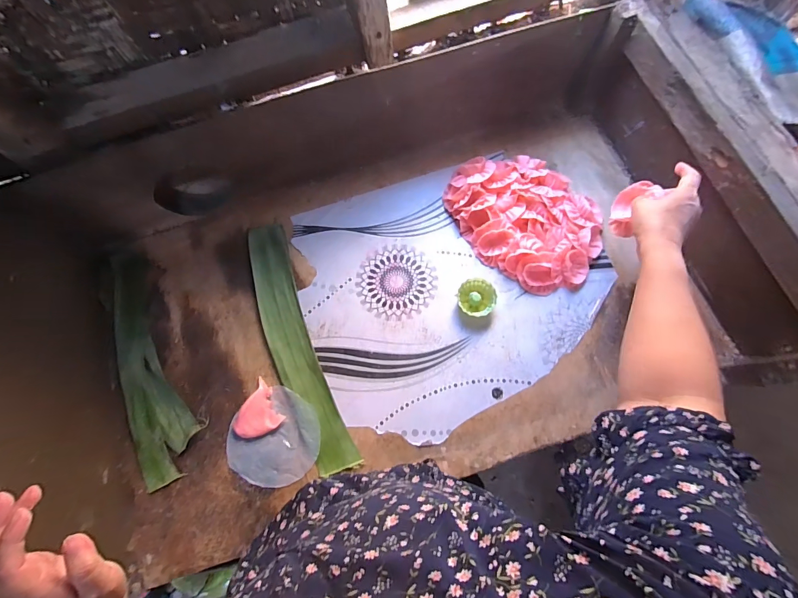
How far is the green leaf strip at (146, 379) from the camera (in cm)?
59.7
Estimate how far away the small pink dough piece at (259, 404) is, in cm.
56.0
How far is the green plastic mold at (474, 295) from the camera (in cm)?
58.7
